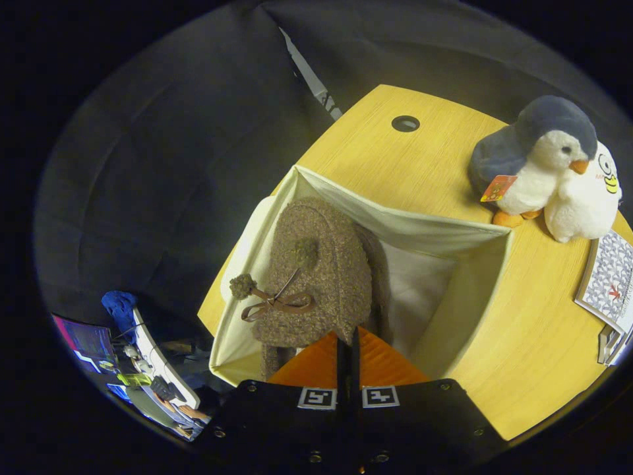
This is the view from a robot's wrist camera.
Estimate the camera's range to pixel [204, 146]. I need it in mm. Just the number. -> 567
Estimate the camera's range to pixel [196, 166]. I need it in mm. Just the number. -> 599
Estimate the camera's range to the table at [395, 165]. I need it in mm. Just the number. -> 350
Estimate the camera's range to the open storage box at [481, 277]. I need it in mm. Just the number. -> 139
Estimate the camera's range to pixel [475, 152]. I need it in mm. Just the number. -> 222
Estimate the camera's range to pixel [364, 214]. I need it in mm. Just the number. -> 196
